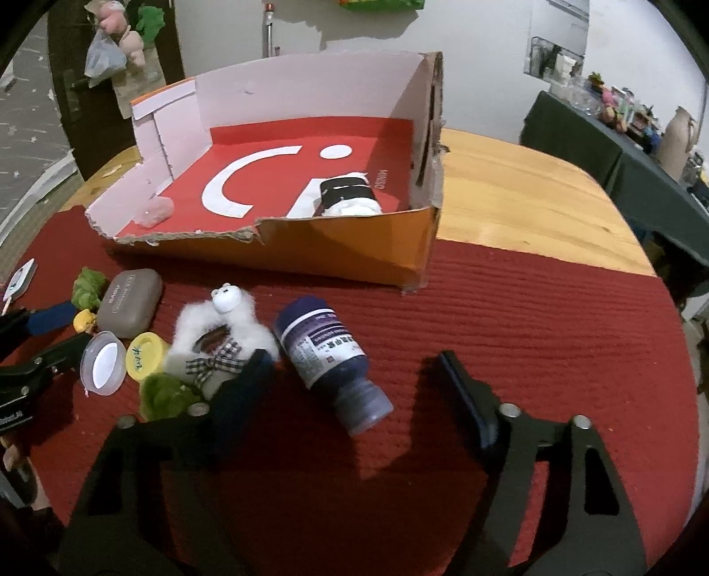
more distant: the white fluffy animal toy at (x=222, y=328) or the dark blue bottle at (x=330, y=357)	The white fluffy animal toy.
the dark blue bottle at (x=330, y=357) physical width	2.6 centimeters.
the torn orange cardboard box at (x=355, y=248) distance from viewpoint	11.6 centimeters.
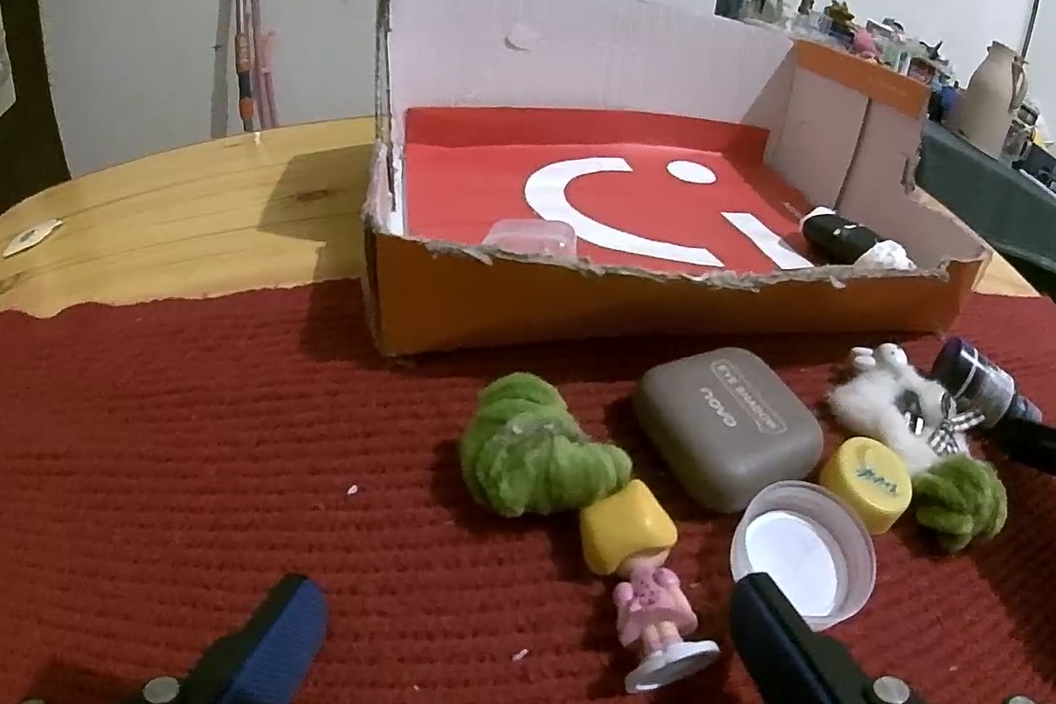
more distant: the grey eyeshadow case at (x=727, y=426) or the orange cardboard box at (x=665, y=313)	The orange cardboard box.
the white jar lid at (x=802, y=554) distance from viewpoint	13.2 centimeters.
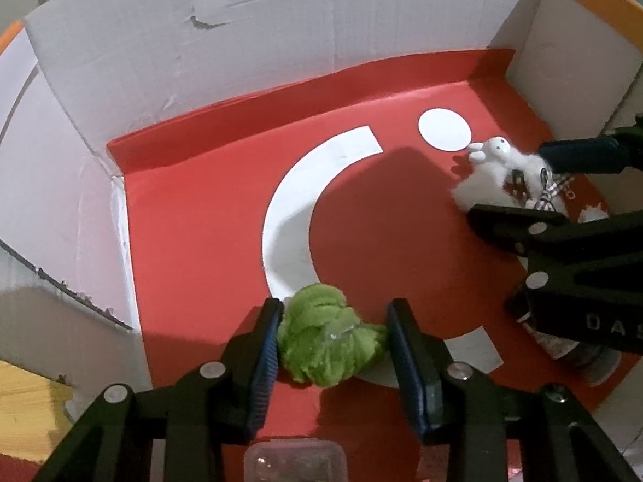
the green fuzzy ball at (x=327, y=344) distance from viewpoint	10.2 centimeters.
